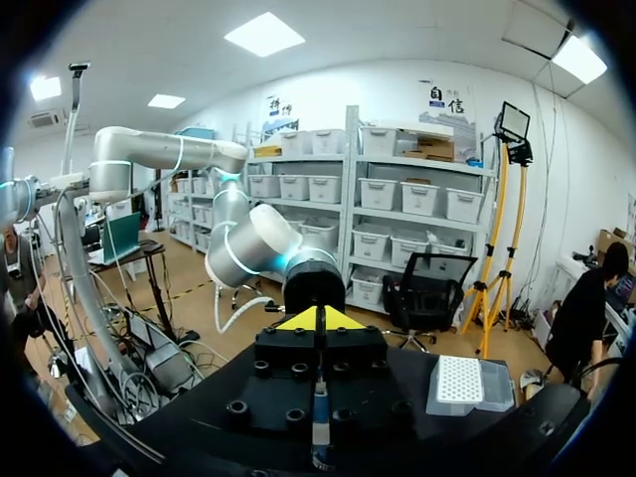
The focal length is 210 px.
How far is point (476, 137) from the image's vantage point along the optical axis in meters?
1.442

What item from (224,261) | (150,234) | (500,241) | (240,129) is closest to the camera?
(224,261)

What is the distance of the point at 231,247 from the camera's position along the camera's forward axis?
33.8 centimetres

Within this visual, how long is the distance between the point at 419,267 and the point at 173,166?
3.823 feet

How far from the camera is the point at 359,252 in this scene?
5.593 ft

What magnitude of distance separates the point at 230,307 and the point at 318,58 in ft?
9.270

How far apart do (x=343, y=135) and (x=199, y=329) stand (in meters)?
2.050

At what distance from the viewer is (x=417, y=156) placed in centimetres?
139.0

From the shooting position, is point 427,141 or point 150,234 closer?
point 427,141

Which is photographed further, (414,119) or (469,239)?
(414,119)

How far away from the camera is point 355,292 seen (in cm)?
179.4

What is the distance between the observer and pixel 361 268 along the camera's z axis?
1.892 metres

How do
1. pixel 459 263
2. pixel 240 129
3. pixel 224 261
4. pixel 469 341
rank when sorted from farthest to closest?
pixel 240 129
pixel 469 341
pixel 459 263
pixel 224 261

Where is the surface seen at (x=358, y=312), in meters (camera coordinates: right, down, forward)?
(0.341, 0.753, 1.860)

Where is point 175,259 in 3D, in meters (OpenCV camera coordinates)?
(-2.256, 0.417, 2.636)

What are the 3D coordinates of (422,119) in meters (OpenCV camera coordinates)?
(0.983, -1.103, 1.662)

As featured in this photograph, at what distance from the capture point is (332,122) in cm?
209.6

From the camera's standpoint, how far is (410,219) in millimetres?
1452

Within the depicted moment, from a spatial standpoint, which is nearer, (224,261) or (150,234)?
(224,261)

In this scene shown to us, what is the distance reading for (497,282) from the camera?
150.4 centimetres

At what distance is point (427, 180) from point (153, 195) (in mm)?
5807

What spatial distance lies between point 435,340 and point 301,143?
205.2 centimetres

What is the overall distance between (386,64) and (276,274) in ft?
8.604
